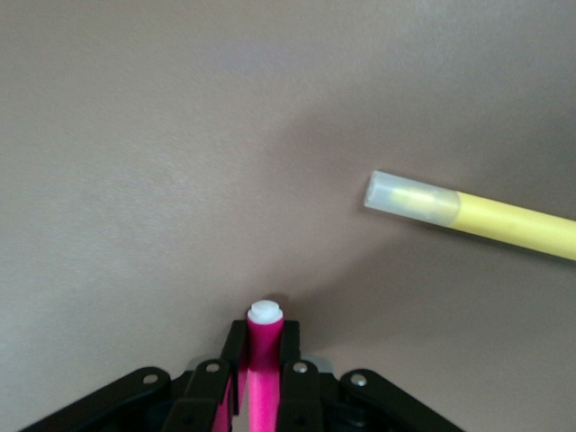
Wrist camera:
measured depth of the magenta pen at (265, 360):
15.0cm
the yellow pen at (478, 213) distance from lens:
14.4cm
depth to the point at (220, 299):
16.6cm
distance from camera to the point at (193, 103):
15.3cm
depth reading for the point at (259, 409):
15.6cm
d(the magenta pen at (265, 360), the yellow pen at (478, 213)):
11.0cm
